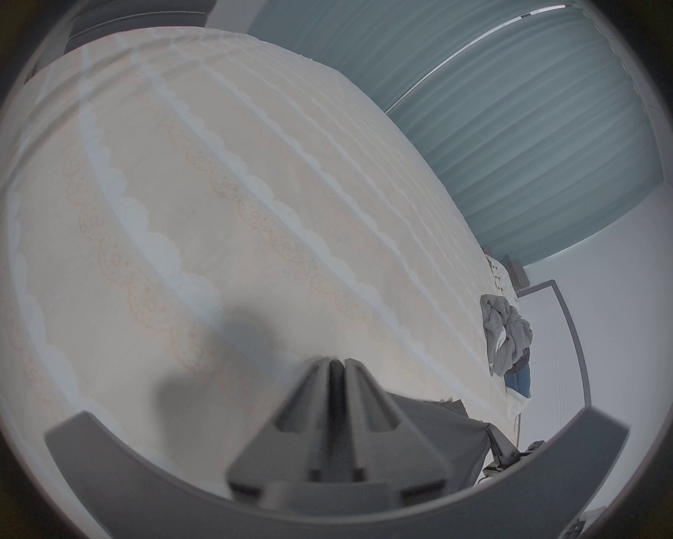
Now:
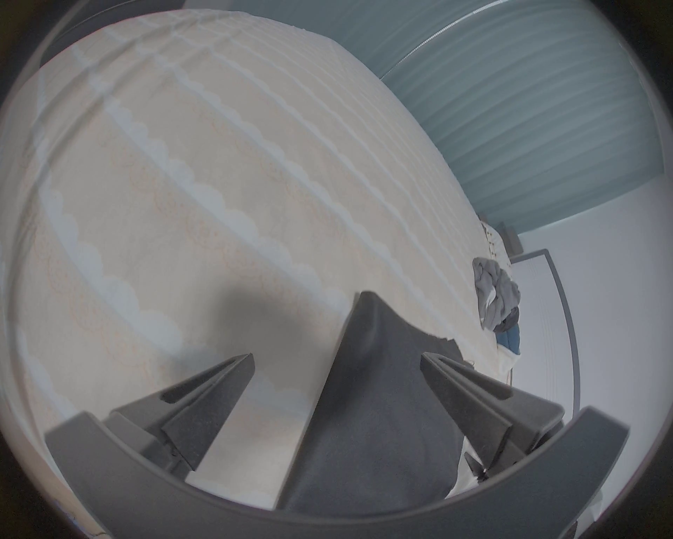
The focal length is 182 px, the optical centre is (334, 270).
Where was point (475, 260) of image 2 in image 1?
[483, 298]
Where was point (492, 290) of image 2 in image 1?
[502, 330]
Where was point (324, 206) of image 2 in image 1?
[288, 234]
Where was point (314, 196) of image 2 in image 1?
[276, 220]
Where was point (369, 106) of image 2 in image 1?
[369, 132]
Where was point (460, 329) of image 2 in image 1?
[467, 383]
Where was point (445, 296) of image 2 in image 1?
[451, 346]
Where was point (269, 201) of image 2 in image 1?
[207, 224]
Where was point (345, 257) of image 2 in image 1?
[311, 305]
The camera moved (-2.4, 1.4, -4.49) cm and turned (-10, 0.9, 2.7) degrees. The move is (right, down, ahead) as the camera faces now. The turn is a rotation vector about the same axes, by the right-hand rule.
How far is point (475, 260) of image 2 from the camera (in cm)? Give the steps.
In image 1: (483, 298)
Lens distortion: too large to triangulate
Depth by eye ≈ 47.9 cm
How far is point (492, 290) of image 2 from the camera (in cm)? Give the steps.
In image 1: (502, 330)
Lens distortion: too large to triangulate
Depth by eye ≈ 42.1 cm
